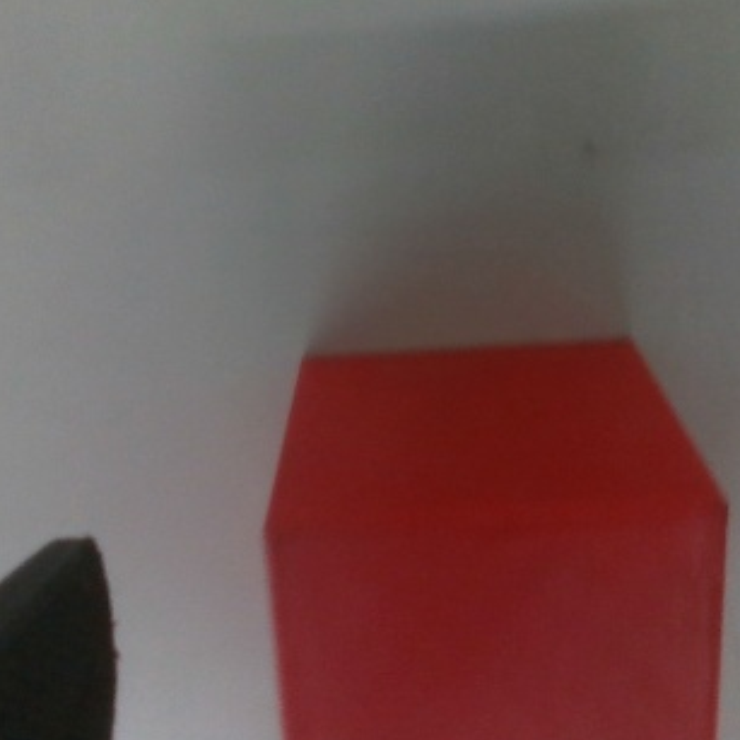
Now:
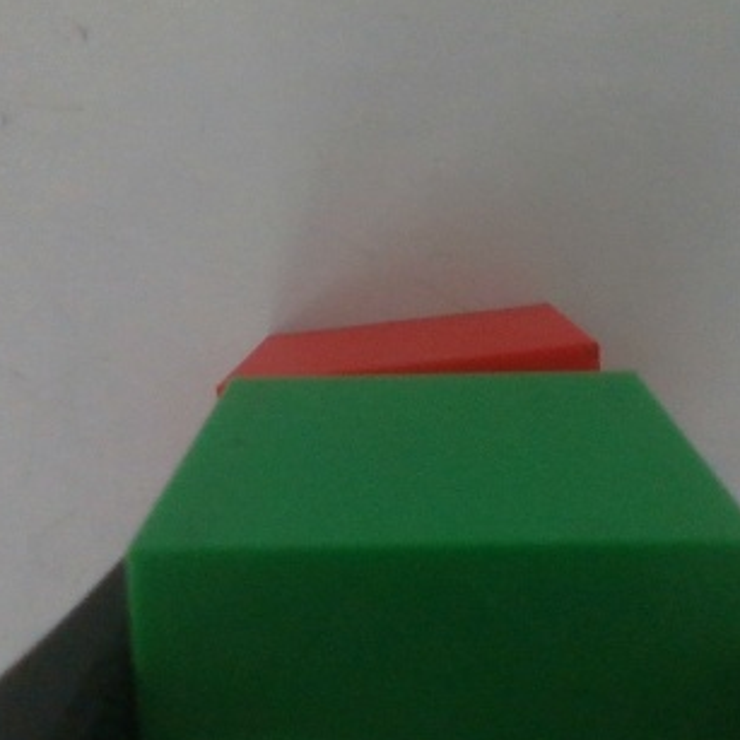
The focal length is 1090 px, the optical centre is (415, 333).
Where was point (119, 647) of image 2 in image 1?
on the gripper
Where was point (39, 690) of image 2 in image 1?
on the gripper
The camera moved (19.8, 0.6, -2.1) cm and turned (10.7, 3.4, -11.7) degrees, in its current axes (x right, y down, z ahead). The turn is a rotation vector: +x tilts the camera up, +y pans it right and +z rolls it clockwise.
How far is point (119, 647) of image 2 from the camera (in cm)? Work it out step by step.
In image 1: it moves with the camera, so can't triangulate
Estimated depth ≈ 9.2 cm
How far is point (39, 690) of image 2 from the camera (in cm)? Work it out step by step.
In image 1: it moves with the camera, so can't triangulate
Estimated depth ≈ 8.6 cm
